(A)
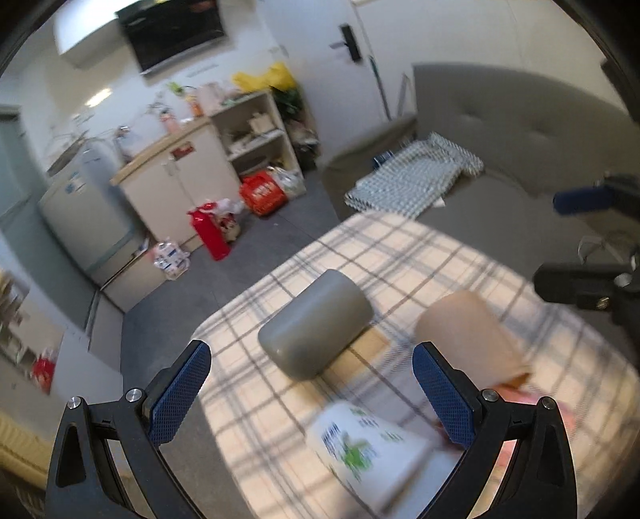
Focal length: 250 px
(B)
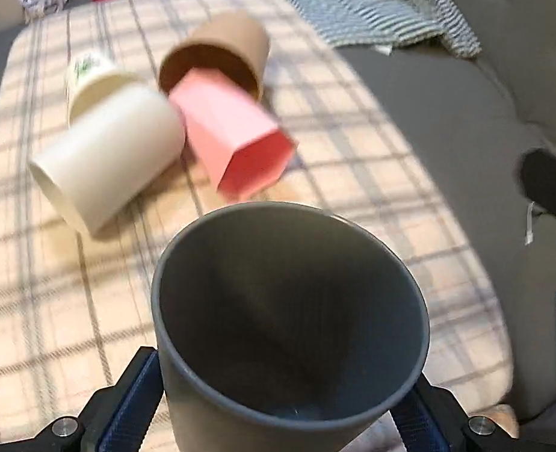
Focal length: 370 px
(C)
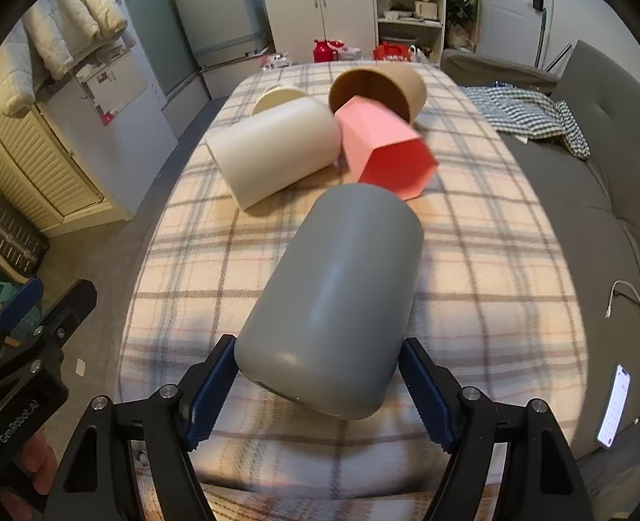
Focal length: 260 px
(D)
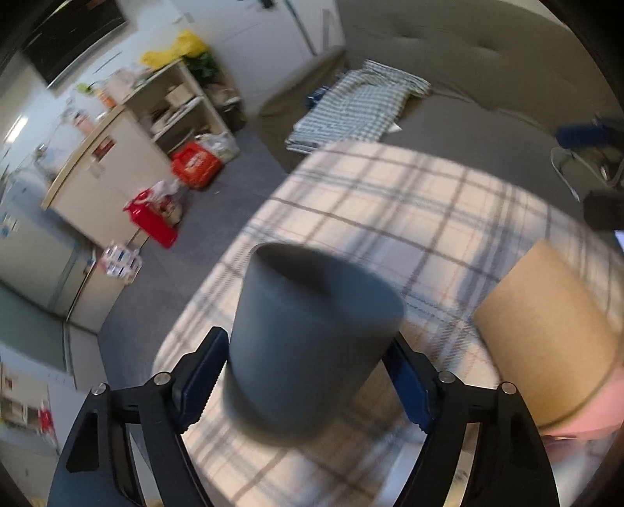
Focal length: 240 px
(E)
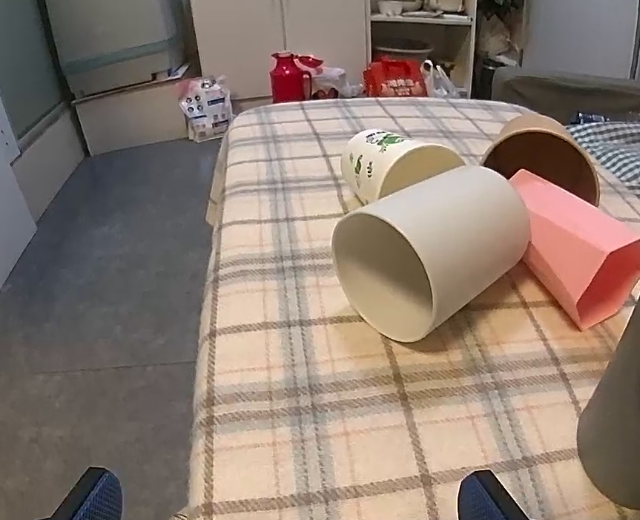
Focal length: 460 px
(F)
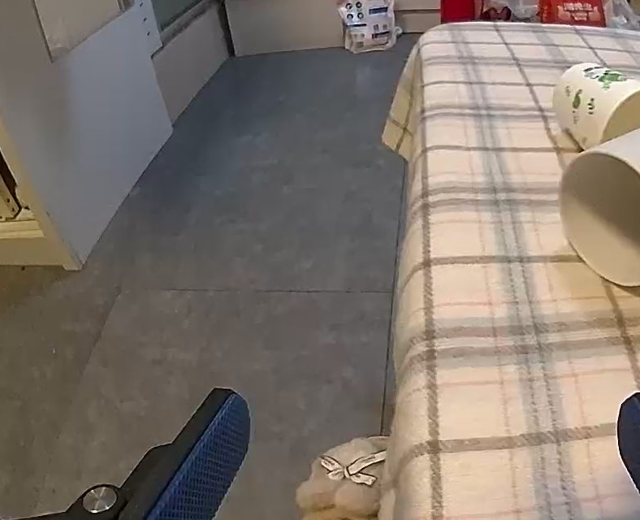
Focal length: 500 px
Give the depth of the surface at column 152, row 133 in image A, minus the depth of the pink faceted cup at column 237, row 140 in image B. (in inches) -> 44.5 inches
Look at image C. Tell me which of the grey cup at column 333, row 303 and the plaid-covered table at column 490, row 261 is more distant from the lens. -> the plaid-covered table
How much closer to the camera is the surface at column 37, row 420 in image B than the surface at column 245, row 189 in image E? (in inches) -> 7.8 inches
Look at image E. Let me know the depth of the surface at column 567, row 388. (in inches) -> 8.2 inches
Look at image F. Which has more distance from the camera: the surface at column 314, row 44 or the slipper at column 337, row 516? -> the surface at column 314, row 44
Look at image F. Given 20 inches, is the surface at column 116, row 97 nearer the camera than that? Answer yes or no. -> no
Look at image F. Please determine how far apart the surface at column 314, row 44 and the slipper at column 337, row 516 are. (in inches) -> 69.7 inches
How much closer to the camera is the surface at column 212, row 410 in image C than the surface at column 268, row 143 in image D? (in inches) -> 27.1 inches
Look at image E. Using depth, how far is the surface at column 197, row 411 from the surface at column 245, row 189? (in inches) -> 8.3 inches
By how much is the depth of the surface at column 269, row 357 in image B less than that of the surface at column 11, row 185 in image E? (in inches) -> 42.5 inches
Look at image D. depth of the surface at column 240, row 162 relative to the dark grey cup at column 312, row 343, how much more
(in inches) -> 51.1 inches
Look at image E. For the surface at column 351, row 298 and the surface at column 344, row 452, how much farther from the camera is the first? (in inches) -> 2.7 inches
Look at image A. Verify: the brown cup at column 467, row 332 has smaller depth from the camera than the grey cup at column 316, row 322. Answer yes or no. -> yes
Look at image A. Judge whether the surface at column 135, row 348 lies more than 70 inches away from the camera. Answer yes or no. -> no
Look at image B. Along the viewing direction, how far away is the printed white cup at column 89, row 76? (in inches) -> 9.6 inches
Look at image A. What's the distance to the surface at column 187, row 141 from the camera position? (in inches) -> 49.6 inches
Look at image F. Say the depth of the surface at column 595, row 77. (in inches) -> 10.6 inches
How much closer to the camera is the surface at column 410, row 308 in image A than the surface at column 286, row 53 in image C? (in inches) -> 44.3 inches
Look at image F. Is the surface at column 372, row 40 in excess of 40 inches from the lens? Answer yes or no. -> yes
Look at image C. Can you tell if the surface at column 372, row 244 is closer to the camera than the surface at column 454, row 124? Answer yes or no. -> yes
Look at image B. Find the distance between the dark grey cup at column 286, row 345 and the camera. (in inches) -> 5.7 inches
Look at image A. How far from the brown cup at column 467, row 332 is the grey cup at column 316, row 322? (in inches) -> 5.0 inches
